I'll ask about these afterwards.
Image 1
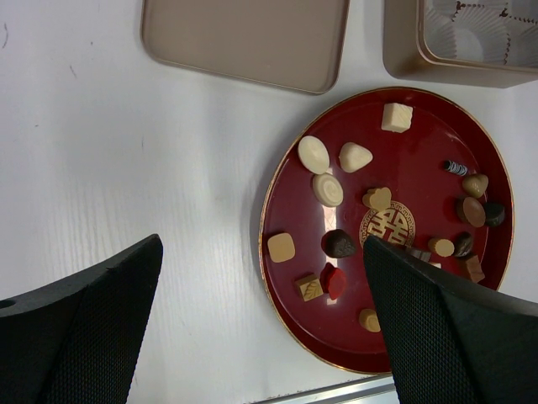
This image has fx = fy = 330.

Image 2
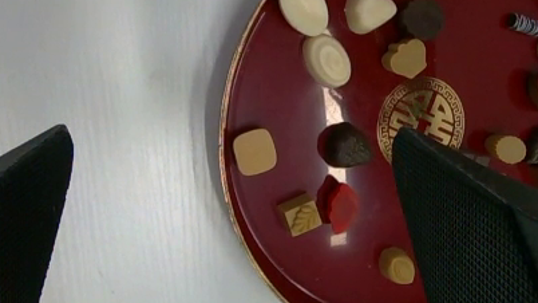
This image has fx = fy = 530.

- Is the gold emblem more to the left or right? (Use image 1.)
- right
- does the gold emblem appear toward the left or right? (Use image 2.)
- right
